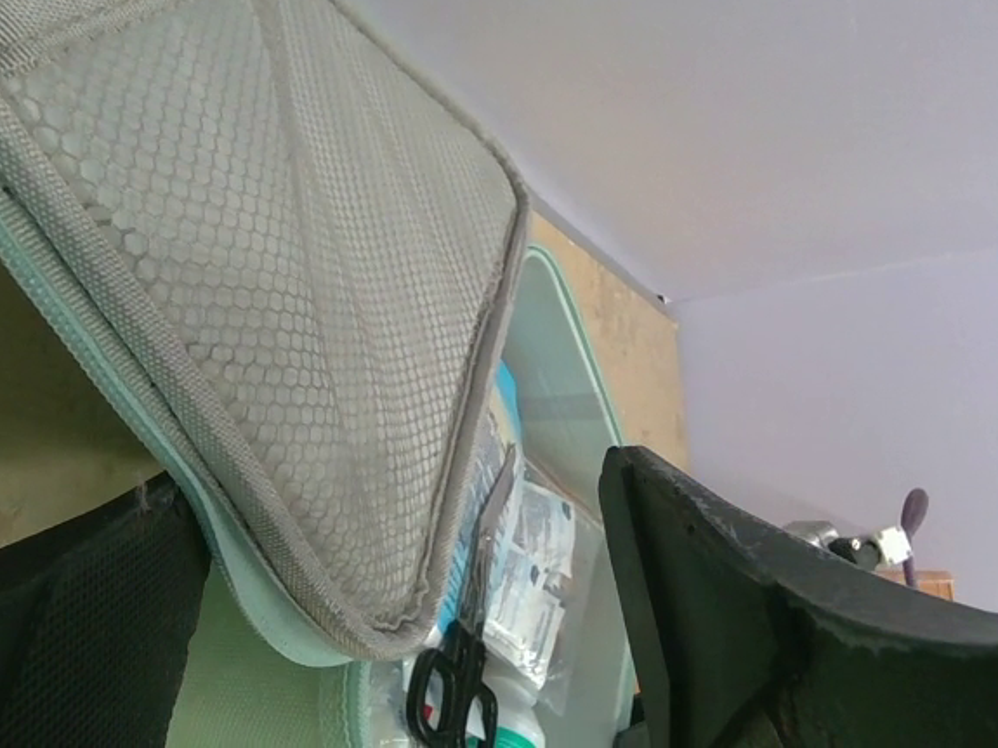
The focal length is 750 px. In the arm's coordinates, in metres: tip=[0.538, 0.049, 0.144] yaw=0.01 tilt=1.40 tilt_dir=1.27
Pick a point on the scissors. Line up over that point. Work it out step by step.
Scissors: pixel (452, 662)
Where the gripper would land: (329, 476)
Gap right in the picture ~ 0.146 m
Gap up in the picture ~ -0.040 m
Picture right, in the arm's axes = (cos(yaw), sin(yaw)) = (cos(0.01), sin(0.01)) = (1.000, 0.010)
Picture up, in the arm's axes = (-sin(yaw), cos(yaw)) = (-0.010, 1.000)
Move = gap right * picture right + gap up * picture up = 0.146 * (1.000, 0.010) + (-0.040) * (-0.010, 1.000) = (0.146, -0.039) m
Goal = tip + move = (0.538, 0.049) + (0.146, -0.039) = (0.684, 0.010) m
Distance to move = sqrt(0.146**2 + (-0.039)**2) = 0.151 m
Lined up to begin with (within 0.02 m)? 0.151 >= 0.02, so no
